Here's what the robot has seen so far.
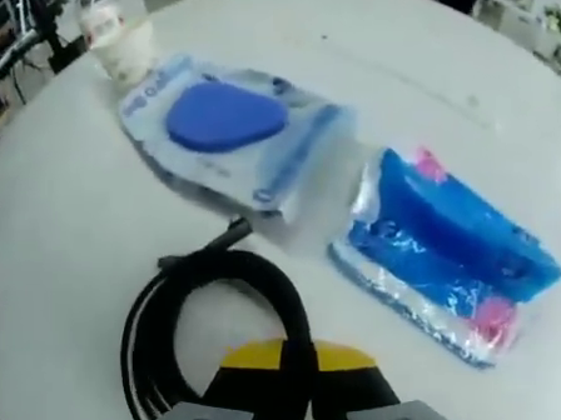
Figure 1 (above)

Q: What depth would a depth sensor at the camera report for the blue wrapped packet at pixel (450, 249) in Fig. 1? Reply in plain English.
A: Close to 12.3 cm.
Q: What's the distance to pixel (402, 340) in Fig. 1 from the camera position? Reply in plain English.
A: I'd estimate 11.8 cm.
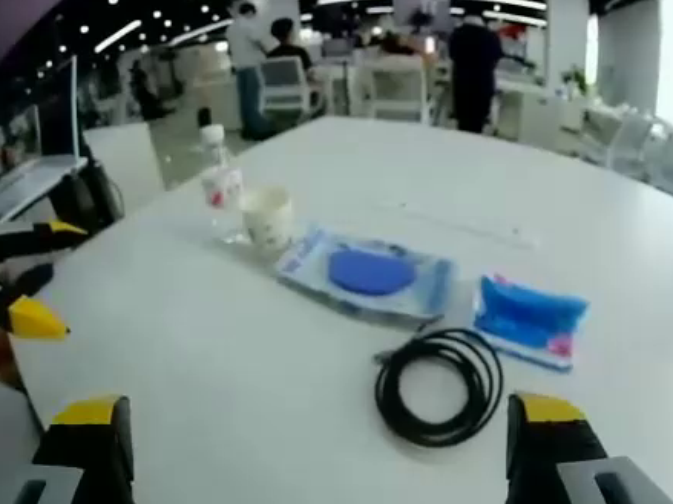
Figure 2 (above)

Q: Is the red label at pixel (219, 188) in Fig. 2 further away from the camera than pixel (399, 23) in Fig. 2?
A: no
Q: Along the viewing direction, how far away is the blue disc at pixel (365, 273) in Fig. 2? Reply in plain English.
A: Roughly 38.6 cm.
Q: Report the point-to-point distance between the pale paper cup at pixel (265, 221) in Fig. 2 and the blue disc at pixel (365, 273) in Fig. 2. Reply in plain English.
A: Around 13.8 cm.
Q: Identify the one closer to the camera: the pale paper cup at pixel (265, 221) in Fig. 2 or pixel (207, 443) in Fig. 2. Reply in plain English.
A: Pixel (207, 443) in Fig. 2 is nearer the lens.
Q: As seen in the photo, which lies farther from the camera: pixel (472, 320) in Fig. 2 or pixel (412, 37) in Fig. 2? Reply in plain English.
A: Pixel (412, 37) in Fig. 2 lies farther out.
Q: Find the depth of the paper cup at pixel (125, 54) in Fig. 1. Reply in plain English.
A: 19.7 cm, roughly.
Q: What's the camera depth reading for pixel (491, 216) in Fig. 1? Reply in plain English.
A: The depth is 11.2 cm.
